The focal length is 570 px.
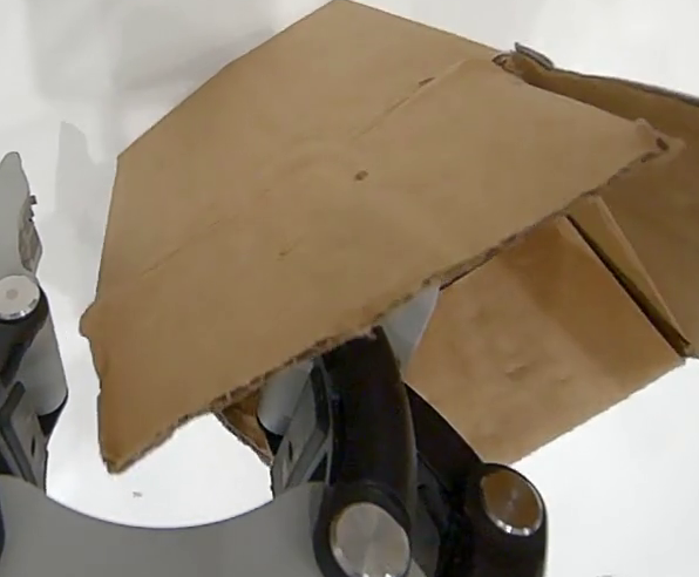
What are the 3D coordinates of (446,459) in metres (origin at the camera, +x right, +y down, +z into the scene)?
(0.012, 0.023, 0.090)

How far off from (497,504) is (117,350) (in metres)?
0.054

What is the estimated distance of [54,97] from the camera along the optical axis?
5.61 inches

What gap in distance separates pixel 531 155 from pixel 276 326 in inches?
1.53

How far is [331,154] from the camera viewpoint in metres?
0.099

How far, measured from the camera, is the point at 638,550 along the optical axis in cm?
33.2

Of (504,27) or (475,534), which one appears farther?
(504,27)

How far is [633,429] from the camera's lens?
282 mm

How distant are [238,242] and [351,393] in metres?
0.028

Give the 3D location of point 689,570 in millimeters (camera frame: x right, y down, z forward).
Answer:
(162, 136, 354)

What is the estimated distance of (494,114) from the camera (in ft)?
0.287

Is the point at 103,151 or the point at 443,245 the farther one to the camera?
the point at 103,151

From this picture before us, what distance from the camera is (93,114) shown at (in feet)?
0.487

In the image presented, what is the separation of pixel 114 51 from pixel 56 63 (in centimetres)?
1.7

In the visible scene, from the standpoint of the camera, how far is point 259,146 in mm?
112

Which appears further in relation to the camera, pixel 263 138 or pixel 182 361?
pixel 263 138

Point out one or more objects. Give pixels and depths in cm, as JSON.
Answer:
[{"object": "brown corrugated cardboard carton", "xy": [355, 183], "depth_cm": 9.0}]

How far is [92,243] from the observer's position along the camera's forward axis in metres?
0.170
